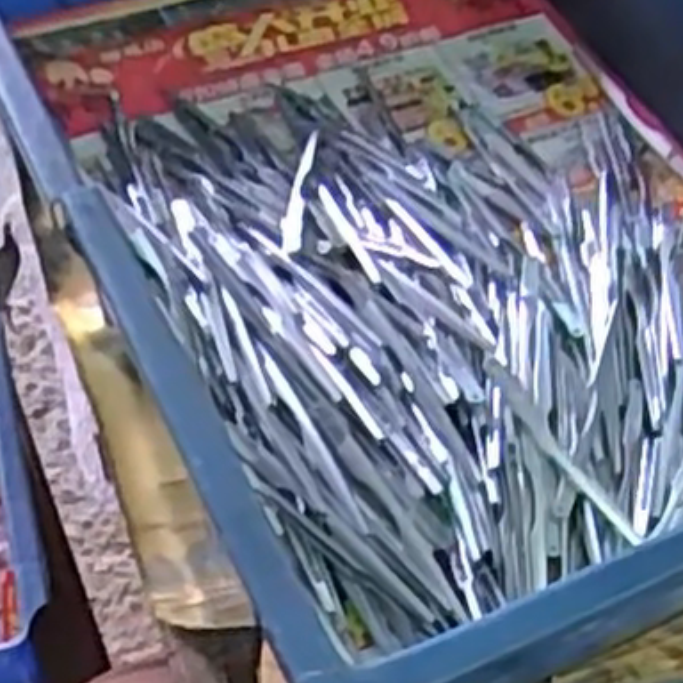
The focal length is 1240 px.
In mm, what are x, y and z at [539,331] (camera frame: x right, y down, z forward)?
(77, -3, 480)

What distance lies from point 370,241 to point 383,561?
6.02 inches

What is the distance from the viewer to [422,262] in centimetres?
49.6

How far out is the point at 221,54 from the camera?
615 millimetres

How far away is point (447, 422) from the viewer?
17.44 inches

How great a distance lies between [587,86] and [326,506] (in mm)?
277

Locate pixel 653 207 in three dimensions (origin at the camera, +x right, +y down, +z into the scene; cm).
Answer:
(13.5, -5.7, 53.9)

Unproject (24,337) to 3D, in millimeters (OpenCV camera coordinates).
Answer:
(-291, -1, 1190)

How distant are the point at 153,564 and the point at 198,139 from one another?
20.8 centimetres

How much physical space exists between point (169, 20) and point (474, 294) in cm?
23.8

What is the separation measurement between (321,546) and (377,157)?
0.201m

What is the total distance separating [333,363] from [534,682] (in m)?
0.134

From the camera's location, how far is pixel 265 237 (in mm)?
510

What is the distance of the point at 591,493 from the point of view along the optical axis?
0.429 metres

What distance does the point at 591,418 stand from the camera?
0.455m

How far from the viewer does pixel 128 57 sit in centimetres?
60.9

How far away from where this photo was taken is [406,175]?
0.538 meters

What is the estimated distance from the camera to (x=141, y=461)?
1.520ft
